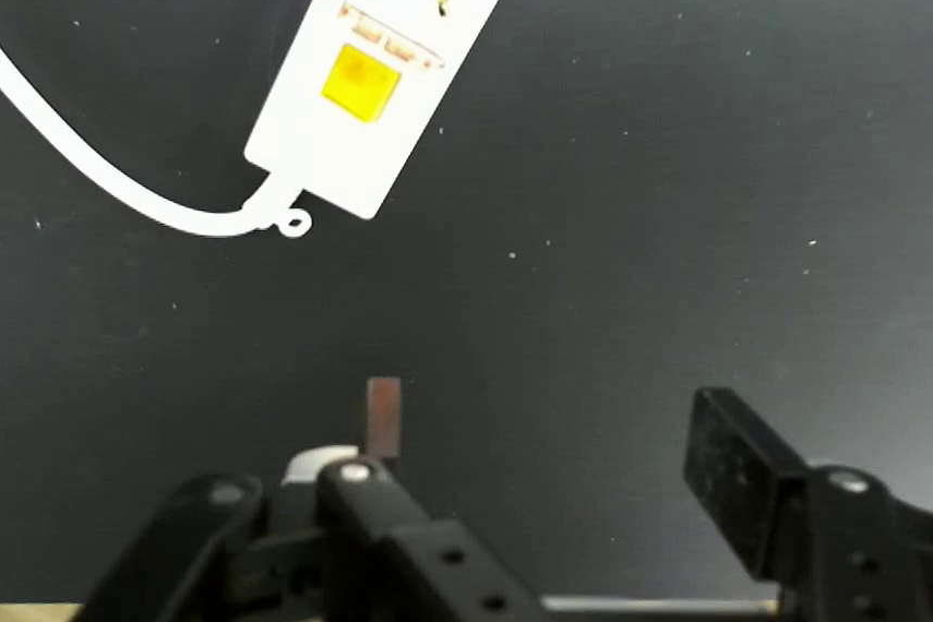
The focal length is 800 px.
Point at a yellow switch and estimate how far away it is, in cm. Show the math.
Position in the image: (361, 82)
Endpoints: (331, 69), (387, 100)
Apparent size = sqrt((387 - 331)**2 + (100 - 69)**2) = 64 px
Physical size ~ 2.0 cm
Depth = focal length * physical size / apparent size = 800 * 2.0 / 64 = 25.0 cm
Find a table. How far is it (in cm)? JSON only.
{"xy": [684, 216], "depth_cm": 32.1}
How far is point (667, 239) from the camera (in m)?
0.326
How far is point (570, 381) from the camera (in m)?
0.362
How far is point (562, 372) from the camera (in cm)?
36.0
